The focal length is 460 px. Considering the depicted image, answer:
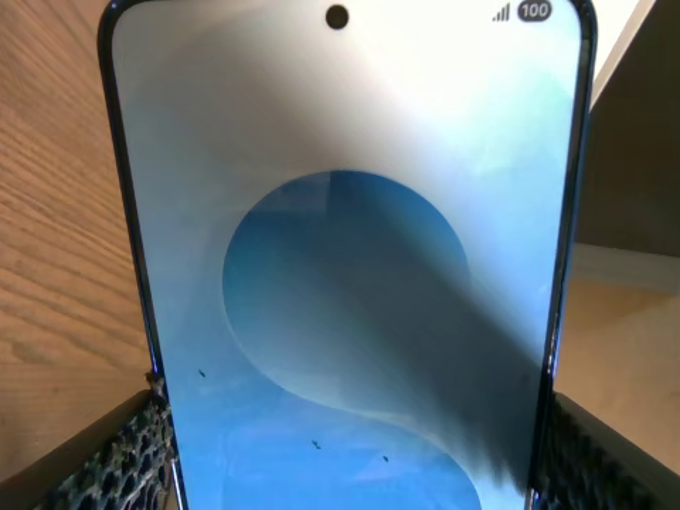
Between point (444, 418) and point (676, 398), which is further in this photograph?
point (676, 398)

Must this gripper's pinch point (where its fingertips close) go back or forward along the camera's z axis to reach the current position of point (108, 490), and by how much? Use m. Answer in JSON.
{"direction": "back", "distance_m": 0.023}

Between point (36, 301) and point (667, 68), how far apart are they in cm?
135.3

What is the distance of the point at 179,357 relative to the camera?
0.289ft

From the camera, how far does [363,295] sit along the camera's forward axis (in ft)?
0.268

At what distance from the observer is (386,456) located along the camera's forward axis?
3.55 inches

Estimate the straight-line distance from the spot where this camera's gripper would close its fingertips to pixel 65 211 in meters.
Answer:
0.286

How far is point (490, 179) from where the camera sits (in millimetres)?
74

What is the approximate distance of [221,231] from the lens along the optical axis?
8.0 centimetres

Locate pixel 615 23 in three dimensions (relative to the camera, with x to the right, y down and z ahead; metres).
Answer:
(0.225, -0.189, 0.364)

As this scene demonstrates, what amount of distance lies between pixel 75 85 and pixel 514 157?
12.19 inches

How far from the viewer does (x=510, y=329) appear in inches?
3.19

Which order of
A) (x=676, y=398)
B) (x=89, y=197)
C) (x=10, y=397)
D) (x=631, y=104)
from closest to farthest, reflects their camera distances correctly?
(x=10, y=397), (x=89, y=197), (x=676, y=398), (x=631, y=104)

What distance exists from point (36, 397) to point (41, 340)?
0.039 metres

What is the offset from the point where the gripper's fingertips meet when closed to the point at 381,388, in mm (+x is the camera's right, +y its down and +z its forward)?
(6, -9, -9)

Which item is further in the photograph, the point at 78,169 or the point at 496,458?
the point at 78,169

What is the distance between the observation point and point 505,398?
0.277ft

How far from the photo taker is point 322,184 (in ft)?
0.251

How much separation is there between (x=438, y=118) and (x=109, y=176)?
326 mm

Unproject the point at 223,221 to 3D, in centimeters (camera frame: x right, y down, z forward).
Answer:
(-2.0, -0.6, 8.0)

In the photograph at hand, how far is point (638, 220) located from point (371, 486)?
1.098 metres

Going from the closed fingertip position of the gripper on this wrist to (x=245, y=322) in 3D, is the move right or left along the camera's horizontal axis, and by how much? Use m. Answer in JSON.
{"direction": "left", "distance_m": 0.020}

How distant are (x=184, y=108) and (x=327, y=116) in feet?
0.075

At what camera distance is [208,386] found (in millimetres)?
89

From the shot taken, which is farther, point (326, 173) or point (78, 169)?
point (78, 169)

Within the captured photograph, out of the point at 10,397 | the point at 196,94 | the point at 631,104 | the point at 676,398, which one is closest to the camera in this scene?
the point at 196,94

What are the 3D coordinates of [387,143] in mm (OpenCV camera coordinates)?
(8, -18, 73)
